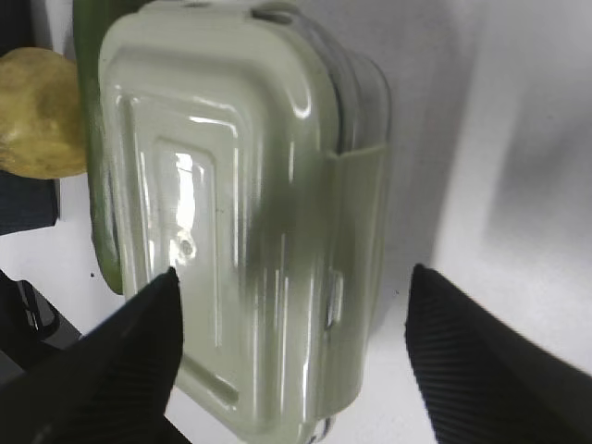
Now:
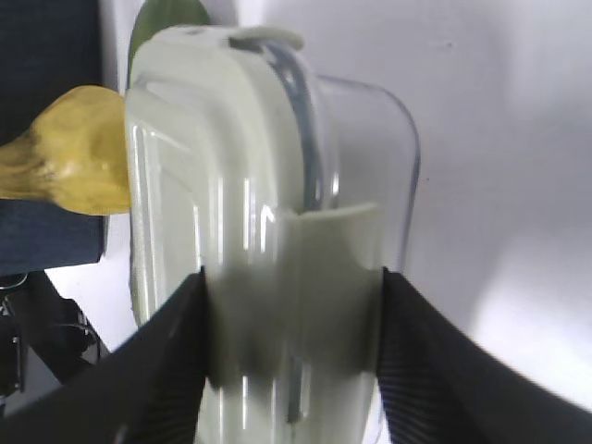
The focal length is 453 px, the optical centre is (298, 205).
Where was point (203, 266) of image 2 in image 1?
moved
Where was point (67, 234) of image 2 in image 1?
[18, 204]
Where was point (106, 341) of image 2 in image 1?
[69, 310]
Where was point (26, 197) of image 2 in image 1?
out of view
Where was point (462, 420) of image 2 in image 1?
on the gripper
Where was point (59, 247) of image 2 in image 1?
[11, 217]
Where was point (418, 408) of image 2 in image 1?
on the gripper
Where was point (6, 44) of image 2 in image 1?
out of view
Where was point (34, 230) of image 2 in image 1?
out of view
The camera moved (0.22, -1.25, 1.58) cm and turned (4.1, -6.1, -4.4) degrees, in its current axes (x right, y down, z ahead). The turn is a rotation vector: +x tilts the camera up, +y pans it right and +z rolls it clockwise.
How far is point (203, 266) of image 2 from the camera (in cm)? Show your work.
Same point in image 1: it moved, so can't triangulate
Depth ≈ 11.2 cm
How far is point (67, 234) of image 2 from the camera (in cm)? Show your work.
Same point in image 1: (18, 204)
Lens distortion: small
Without the rotation = (18, 204) rotated by (-4.1, 6.1, 4.4) degrees = (80, 217)
Disparity in y = 217 - 234 = -17 px
Pixels from centre = 217 - 205 = 12 px
Depth = (focal length * move down - pixels from centre * move ahead) / disparity = (453 * (-1.25) - 12 * 1.58) / (-17) = (-566.25 - 18.96) / (-17) = -585.21 / (-17) = 34.4 cm
